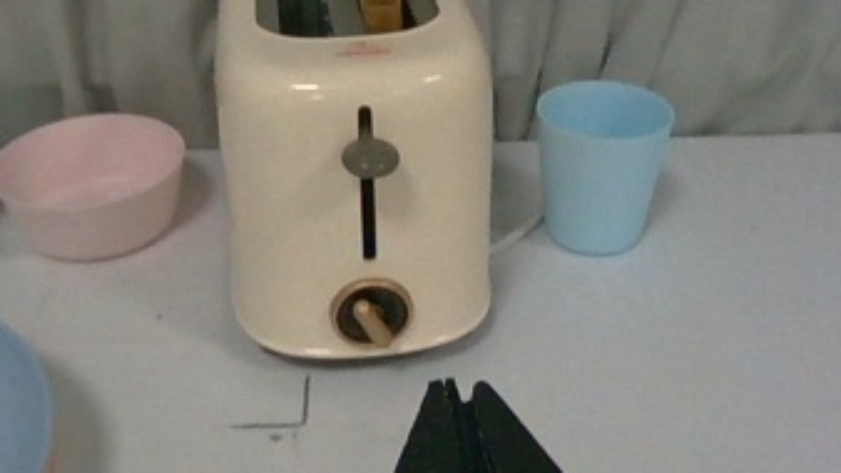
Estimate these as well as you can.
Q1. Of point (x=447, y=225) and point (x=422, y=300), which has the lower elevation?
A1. Point (x=422, y=300).

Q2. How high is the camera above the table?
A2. About 33.3 cm.

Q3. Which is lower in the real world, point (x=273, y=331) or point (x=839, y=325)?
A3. Point (x=839, y=325).

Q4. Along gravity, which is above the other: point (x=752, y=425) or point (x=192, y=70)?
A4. Point (x=192, y=70).

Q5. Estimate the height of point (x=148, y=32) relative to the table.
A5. About 10.5 cm.

